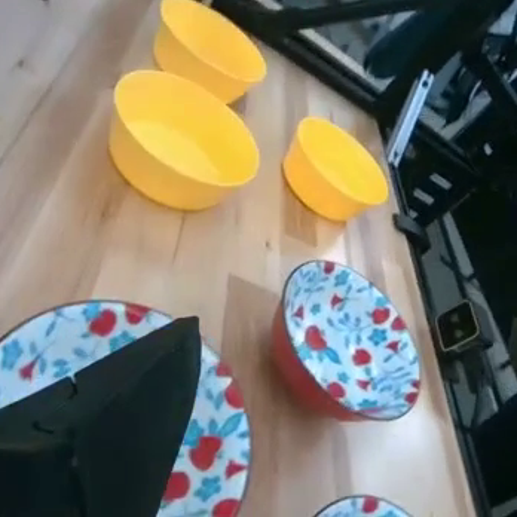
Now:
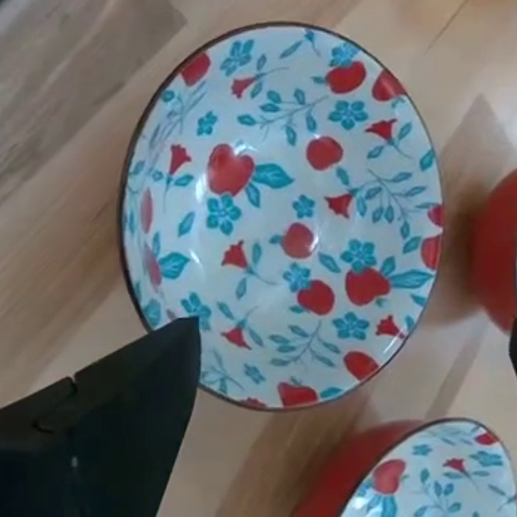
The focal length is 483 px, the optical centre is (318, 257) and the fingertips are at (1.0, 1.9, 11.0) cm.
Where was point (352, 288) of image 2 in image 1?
[197, 460]
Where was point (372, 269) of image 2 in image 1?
[204, 437]
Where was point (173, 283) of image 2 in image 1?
out of view
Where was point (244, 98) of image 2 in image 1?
[36, 377]
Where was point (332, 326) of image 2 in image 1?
[195, 498]
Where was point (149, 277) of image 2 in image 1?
out of view
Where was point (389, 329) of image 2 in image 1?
[235, 469]
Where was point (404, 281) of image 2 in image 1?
[228, 429]
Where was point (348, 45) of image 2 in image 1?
[91, 304]
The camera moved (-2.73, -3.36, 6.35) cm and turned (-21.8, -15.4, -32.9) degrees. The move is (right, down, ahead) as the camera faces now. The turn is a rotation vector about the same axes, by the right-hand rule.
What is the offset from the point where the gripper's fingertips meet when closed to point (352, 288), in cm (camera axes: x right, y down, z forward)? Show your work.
Same point in image 1: (197, 460)
Lens distortion: small
Without the rotation = (197, 460) rotated by (21.8, 15.4, 32.9) degrees = (295, 217)
Parallax in y = 217 − 288 = -71 px
Pixels from centre = 217 − 257 = -40 px
Depth = (focal length × move down − pixels from centre × move ahead) / parallax = (483 × (-3.36) − (-40) × 6.35) / (-71) = (-1622.88 − (-254)) / (-71) = -1368.88 / (-71) = 19.3 cm
Right of the camera = (x − centre x) × depth / focal length = (352 − 318) × 19.3 / 483 = 1.4 cm
Down from the camera = (y − centre y) × depth / focal length = (288 − 257) × 19.3 / 483 = 1.2 cm
Offset = (right, down, depth) − fingertips = (1.4, 1.2, 19.3) − (1.0, 1.9, 11.0) = (0.4, -0.7, 8.3) cm
Between the fingers? no
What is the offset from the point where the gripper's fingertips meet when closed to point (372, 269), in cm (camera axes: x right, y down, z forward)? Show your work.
Same point in image 1: (204, 437)
Lens distortion: small
Without the rotation = (204, 437) rotated by (21.8, 15.4, 32.9) degrees = (310, 204)
Parallax in y = 204 − 269 = -65 px
Pixels from centre = 204 − 257 = -53 px
Depth = (focal length × move down − pixels from centre × move ahead) / parallax = (483 × (-3.36) − (-53) × 6.35) / (-65) = (-1622.88 − (-336.55)) / (-65) = -1286.33 / (-65) = 19.8 cm
Right of the camera = (x − centre x) × depth / focal length = (372 − 318) × 19.8 / 483 = 2.2 cm
Down from the camera = (y − centre y) × depth / focal length = (269 − 257) × 19.8 / 483 = 0.5 cm
Offset = (right, down, depth) − fingertips = (2.2, 0.5, 19.8) − (1.0, 1.9, 11.0) = (1.2, -1.4, 8.8) cm
Between the fingers? no
